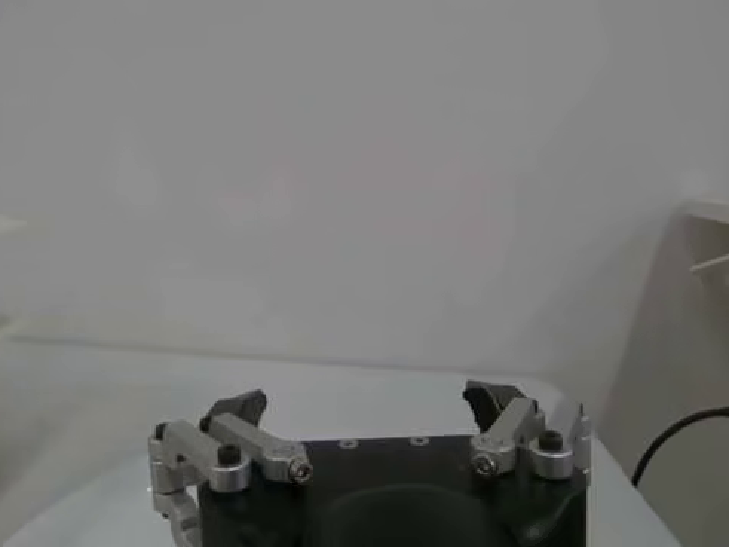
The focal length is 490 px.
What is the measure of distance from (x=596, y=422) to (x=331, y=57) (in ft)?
1.679

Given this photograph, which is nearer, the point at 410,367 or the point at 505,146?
the point at 505,146

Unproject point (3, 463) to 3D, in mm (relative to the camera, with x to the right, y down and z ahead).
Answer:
(-277, 145, 356)

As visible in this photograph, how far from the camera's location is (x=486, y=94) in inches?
19.54

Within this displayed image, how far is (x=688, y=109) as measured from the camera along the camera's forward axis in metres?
0.497

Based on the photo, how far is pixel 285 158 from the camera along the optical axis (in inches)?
20.26

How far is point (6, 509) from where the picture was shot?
31.2 centimetres

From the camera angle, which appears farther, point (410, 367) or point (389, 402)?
point (410, 367)

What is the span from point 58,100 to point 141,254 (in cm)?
18.1

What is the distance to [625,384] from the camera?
22.71 inches

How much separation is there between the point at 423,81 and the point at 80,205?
0.394m

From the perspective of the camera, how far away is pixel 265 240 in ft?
1.767

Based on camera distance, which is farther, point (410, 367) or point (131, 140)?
point (410, 367)

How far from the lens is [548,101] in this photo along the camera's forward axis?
49.7 cm

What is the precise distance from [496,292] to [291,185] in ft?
0.834

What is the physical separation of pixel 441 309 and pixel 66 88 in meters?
0.467

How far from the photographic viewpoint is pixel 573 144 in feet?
1.667

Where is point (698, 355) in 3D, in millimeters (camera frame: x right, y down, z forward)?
(357, 89, 536)

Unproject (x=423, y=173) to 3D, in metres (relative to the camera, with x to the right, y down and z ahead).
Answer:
(0.061, -0.104, 0.518)

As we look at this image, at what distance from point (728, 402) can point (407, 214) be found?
0.386 meters

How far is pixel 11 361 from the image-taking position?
0.517 m
